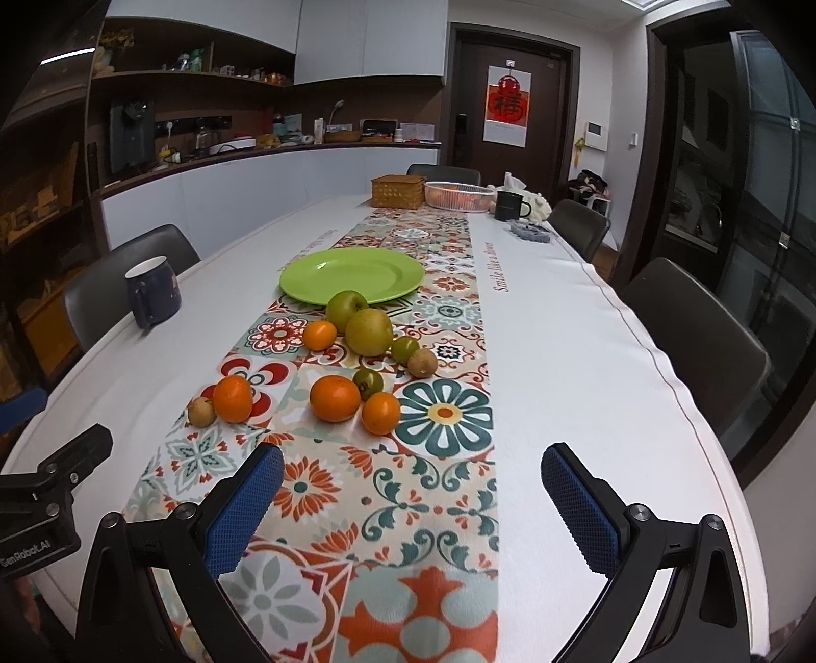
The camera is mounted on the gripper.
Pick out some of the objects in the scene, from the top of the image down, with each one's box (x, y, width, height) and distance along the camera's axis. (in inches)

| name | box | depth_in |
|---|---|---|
| black chair | [407, 164, 74, 22] | 53.6 |
| woven basket | [371, 175, 55, 34] | 37.3 |
| clear plastic basket | [425, 182, 70, 30] | 38.4 |
| black mug | [494, 191, 37, 30] | 35.5 |
| black chair | [547, 199, 63, 63] | 30.4 |
| green plate | [280, 247, 144, 58] | 19.6 |
| black mug | [125, 256, 56, 73] | 13.6 |
| green apple | [325, 290, 43, 45] | 13.3 |
| green apple | [345, 308, 48, 49] | 12.1 |
| orange fruit | [302, 320, 36, 31] | 12.7 |
| small green fruit | [391, 336, 29, 29] | 12.5 |
| small brown fruit | [407, 348, 31, 30] | 11.7 |
| small green fruit | [352, 368, 32, 33] | 10.6 |
| orange fruit | [310, 375, 51, 48] | 9.6 |
| orange fruit | [212, 375, 41, 48] | 9.1 |
| orange fruit | [362, 392, 38, 44] | 9.5 |
| small brown fruit | [187, 397, 29, 31] | 8.9 |

